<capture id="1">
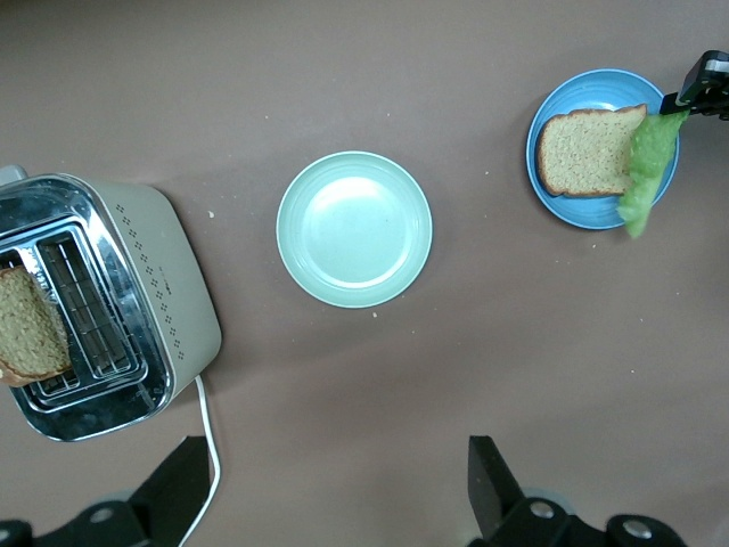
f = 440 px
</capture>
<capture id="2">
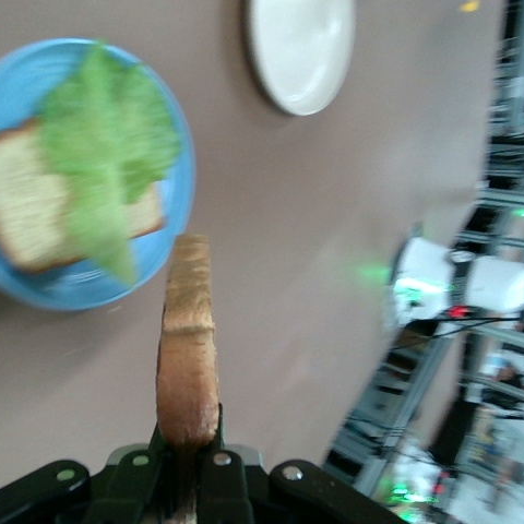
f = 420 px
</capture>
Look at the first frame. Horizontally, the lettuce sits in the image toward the right.
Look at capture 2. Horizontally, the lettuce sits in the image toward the left.
